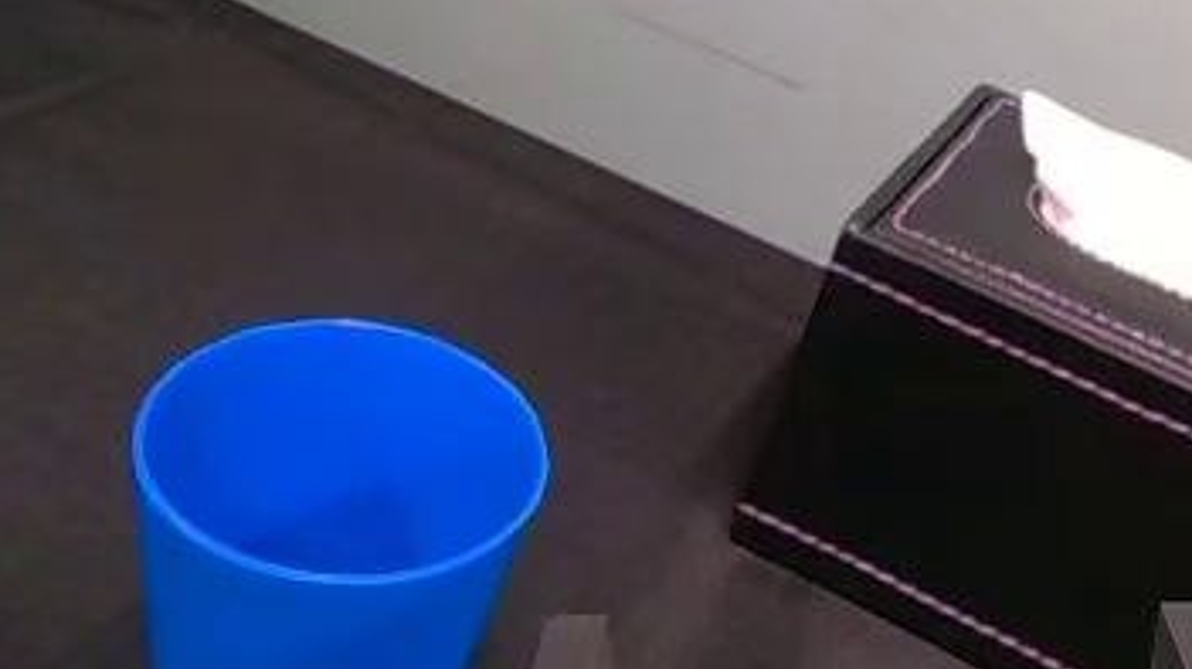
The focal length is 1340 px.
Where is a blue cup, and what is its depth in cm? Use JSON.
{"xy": [344, 477], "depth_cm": 24.9}
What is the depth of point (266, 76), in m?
0.472
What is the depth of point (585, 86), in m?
0.783
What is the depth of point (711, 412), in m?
0.383
